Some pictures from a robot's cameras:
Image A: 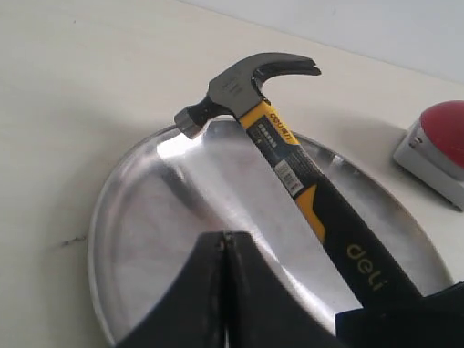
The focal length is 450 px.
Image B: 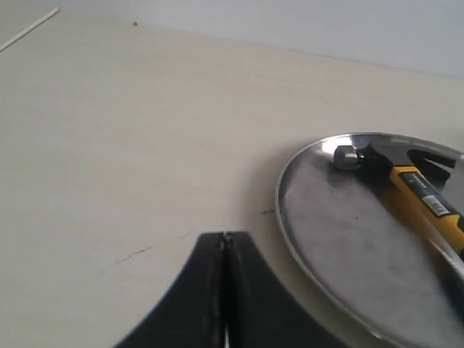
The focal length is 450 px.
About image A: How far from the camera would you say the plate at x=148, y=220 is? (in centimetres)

roughly 29.5 cm

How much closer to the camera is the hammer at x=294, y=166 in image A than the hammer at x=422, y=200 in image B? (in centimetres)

16.0 cm

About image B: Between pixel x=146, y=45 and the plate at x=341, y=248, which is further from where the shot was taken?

pixel x=146, y=45

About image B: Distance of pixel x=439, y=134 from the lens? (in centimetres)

roughly 52.9 cm

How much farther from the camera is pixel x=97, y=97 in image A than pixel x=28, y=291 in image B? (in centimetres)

6.6 cm

